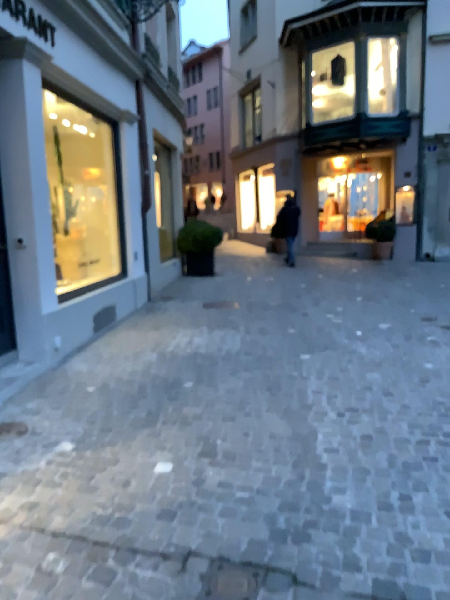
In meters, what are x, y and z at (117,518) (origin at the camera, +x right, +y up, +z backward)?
(-0.46, -0.96, -2.18)

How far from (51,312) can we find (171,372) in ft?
3.95

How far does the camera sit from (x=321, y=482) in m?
2.45

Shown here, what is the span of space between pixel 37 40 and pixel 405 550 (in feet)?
14.1

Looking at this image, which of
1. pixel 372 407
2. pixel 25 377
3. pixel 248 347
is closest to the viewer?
pixel 372 407

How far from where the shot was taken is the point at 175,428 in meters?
3.05

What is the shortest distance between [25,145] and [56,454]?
2.60m

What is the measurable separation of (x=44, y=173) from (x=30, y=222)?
450 mm

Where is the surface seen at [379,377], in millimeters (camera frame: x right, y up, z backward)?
(1213, -654, -3945)

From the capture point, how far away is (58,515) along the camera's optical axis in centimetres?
220

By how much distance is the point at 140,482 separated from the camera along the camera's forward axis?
2.46 meters

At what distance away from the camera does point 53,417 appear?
324cm

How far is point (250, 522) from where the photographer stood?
2.14 meters

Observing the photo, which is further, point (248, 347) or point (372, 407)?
point (248, 347)

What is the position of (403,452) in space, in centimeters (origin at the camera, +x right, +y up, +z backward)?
(97, -86, -275)

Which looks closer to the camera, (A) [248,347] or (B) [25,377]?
(B) [25,377]

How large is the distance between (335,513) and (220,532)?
52 cm

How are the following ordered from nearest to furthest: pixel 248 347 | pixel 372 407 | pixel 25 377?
pixel 372 407
pixel 25 377
pixel 248 347

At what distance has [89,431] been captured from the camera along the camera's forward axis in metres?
3.03

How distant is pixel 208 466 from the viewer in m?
2.61

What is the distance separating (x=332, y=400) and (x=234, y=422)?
76 centimetres

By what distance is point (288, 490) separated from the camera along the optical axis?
2.39 m
